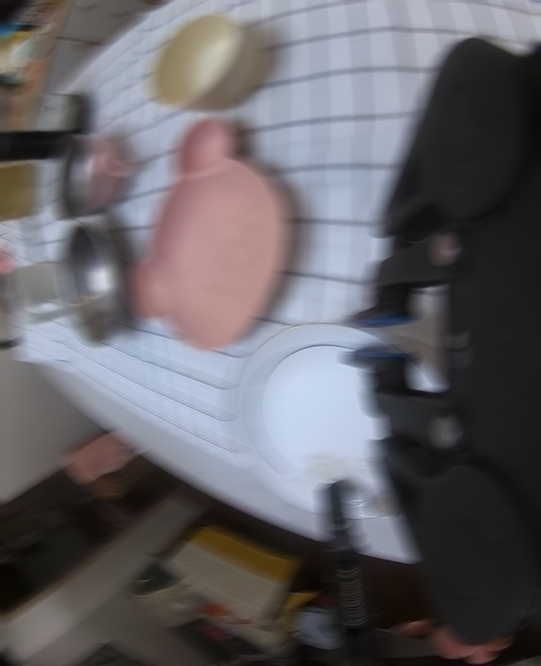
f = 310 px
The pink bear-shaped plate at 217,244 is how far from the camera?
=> The picture puts the pink bear-shaped plate at 217,244 at a depth of 30.6cm.
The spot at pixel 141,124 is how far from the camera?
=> Seen from the camera, the spot at pixel 141,124 lies at a depth of 30.5cm.
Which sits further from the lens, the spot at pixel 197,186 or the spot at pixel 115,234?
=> Of the spot at pixel 115,234 and the spot at pixel 197,186, the more distant from the viewpoint is the spot at pixel 115,234.
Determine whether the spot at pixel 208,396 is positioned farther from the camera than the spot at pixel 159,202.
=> yes
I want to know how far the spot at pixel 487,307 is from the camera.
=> As far as I can tell, the spot at pixel 487,307 is 4.6cm from the camera.
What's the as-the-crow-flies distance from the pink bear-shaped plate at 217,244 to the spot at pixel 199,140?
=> Measured in 3D, the distance from the pink bear-shaped plate at 217,244 to the spot at pixel 199,140 is 11.4cm.
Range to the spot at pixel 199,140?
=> Measured from the camera, the spot at pixel 199,140 is 25.3cm away.
